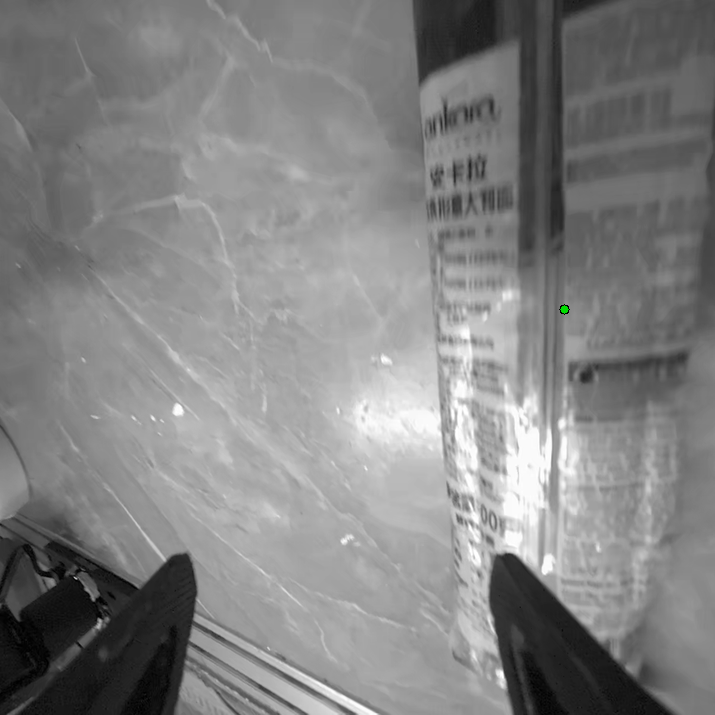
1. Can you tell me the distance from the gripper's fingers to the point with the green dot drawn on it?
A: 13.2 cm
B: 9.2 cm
B
